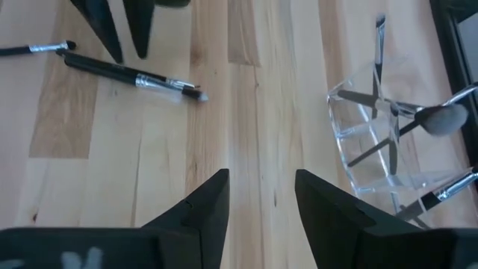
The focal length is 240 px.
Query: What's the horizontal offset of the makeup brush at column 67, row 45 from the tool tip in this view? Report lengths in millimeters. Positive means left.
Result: 176
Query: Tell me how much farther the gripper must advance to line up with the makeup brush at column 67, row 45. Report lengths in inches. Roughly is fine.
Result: 6
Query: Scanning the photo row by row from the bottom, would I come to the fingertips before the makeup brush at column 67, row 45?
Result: yes
